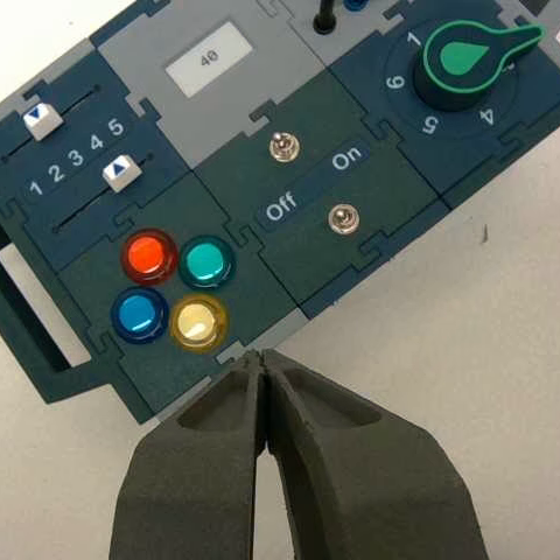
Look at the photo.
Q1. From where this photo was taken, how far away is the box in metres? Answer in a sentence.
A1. In camera coordinates, the box has a depth of 0.27 m.

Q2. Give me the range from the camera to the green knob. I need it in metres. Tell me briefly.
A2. The green knob is at a depth of 0.26 m.

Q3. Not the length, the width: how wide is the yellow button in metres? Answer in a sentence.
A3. To fit around the yellow button, the fingers should spread 0.03 m.

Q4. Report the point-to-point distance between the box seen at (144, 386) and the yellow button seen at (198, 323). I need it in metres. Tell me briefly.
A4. Straight-line distance, the box to the yellow button: 0.04 m.

